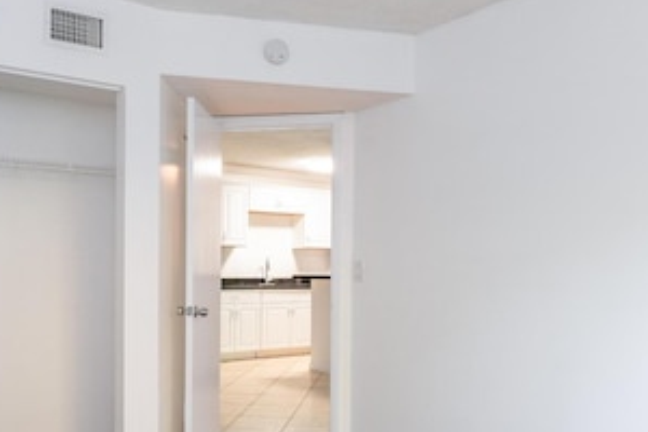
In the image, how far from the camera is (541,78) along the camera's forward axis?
2.98 metres

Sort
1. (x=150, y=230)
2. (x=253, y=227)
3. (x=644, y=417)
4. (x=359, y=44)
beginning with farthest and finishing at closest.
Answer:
(x=253, y=227)
(x=359, y=44)
(x=150, y=230)
(x=644, y=417)

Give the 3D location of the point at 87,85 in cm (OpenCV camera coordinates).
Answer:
(-113, -61, 287)

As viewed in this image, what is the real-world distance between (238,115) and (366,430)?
2.13 m

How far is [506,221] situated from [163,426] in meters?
2.00

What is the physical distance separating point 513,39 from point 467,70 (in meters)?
0.28

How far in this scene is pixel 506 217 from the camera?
3.06m

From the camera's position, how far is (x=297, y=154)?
6521mm

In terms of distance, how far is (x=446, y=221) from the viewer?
3337mm

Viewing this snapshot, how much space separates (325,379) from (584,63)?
4080 mm

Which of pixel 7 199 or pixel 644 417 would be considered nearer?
pixel 644 417

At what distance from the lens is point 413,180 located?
355 centimetres

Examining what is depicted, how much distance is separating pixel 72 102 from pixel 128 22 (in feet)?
2.16

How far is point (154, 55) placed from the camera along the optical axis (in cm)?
304

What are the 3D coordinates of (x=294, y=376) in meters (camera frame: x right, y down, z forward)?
(-0.32, 1.66, 6.10)

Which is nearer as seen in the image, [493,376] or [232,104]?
[493,376]

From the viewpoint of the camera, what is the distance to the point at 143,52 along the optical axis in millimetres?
3006

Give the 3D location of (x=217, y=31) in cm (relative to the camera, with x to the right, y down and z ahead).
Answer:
(-56, -93, 319)

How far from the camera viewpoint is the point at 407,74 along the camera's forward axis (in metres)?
3.60

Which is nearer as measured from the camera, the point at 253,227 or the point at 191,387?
the point at 191,387

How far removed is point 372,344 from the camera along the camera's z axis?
12.1ft

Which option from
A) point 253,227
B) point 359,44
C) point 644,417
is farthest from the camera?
point 253,227

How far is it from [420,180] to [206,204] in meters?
1.21
